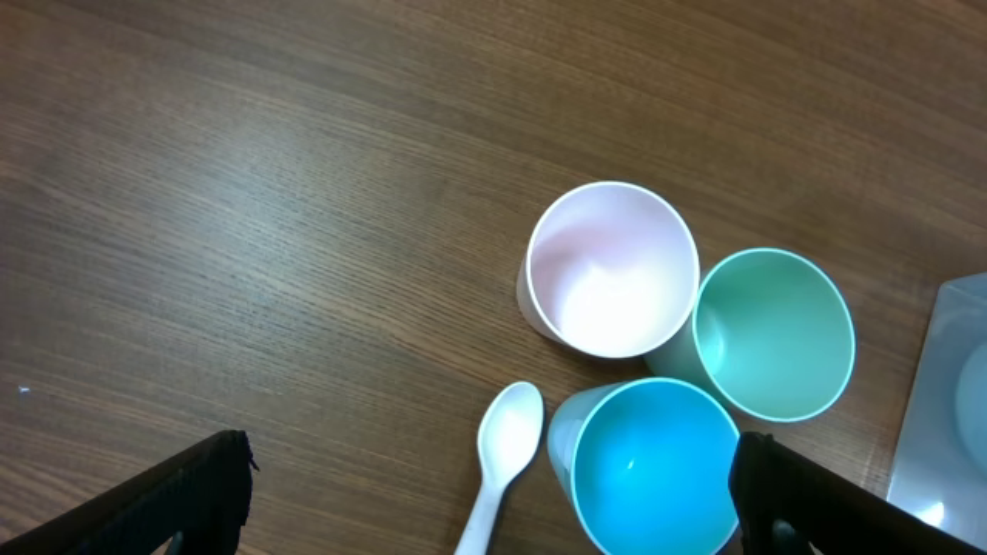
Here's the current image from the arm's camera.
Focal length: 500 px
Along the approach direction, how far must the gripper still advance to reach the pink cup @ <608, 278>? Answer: 189 mm
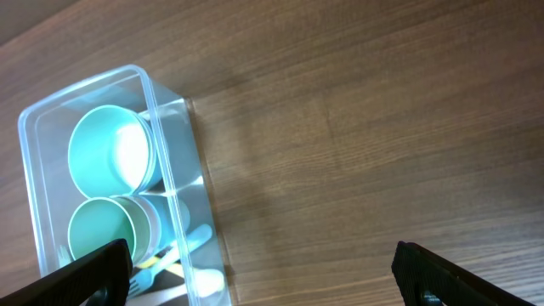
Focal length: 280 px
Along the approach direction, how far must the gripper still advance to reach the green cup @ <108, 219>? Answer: 158 mm
